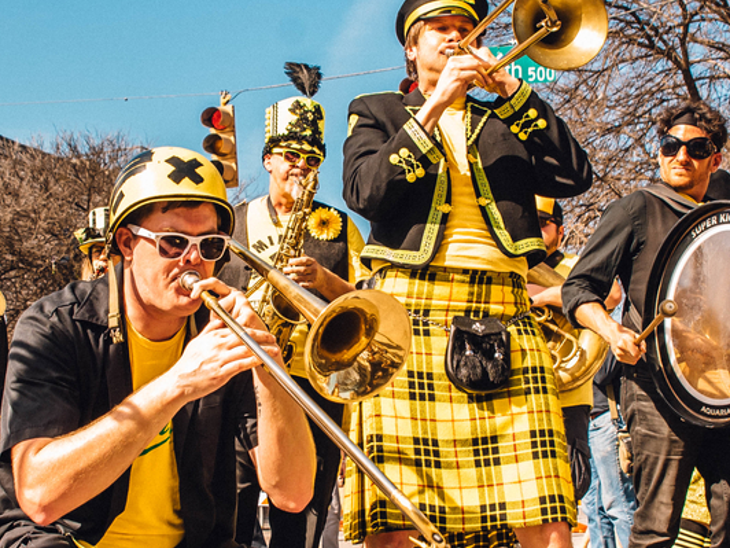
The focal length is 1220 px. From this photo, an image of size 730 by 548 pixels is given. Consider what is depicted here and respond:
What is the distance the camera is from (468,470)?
3.32 meters

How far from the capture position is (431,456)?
10.9 feet

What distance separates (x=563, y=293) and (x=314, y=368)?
1742mm

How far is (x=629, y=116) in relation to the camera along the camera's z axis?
863 inches

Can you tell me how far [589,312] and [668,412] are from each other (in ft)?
1.96

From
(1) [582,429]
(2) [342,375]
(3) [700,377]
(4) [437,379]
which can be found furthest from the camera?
(1) [582,429]

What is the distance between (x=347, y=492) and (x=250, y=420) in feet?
1.20

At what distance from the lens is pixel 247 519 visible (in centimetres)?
433

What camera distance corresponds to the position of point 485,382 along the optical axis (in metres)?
3.33

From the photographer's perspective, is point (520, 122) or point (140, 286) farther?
point (520, 122)

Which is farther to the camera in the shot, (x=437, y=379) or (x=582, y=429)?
(x=582, y=429)

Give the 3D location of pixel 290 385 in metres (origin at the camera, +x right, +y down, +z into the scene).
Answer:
(-0.15, 0.23, 2.50)

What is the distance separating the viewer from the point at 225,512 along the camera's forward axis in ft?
9.83

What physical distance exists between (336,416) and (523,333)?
65cm

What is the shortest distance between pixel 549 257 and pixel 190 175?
1.80 metres

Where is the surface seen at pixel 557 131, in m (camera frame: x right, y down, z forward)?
(0.58, -0.43, 3.76)

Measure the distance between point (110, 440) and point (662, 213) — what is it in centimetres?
259

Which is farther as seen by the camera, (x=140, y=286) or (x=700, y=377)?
(x=700, y=377)

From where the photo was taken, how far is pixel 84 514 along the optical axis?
9.06 feet

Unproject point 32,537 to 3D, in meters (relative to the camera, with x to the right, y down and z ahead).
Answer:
(-0.74, 0.59, 2.67)

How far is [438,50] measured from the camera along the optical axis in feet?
12.0

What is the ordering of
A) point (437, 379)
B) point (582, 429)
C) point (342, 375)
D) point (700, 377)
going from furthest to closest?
1. point (582, 429)
2. point (700, 377)
3. point (437, 379)
4. point (342, 375)

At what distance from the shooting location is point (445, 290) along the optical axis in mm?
3503
